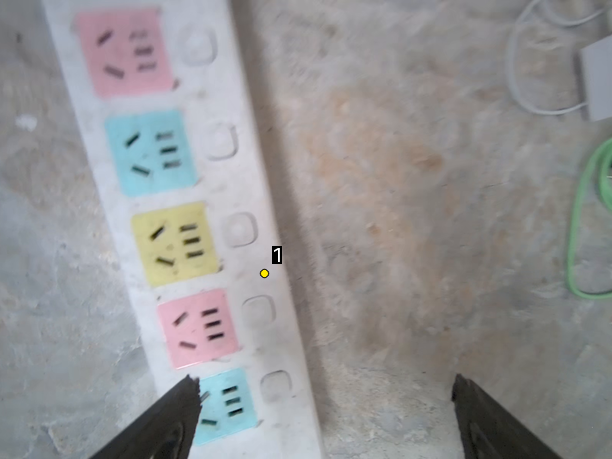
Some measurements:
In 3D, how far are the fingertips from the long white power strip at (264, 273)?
approximately 6.5 cm
